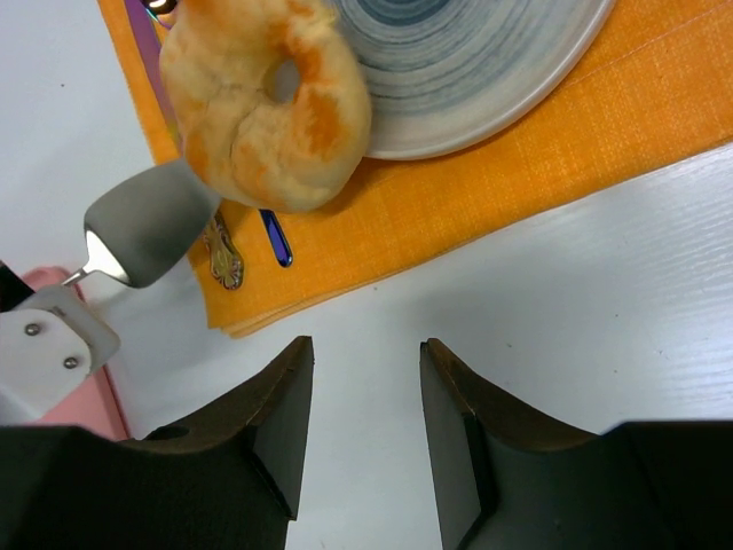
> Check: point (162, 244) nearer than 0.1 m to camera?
No
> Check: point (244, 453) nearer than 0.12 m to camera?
Yes
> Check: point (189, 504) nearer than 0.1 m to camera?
Yes
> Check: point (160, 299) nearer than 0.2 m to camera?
No
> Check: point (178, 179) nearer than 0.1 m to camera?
No
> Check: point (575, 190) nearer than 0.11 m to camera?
No
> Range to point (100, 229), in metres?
0.230
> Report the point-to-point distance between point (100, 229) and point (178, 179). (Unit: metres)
0.047
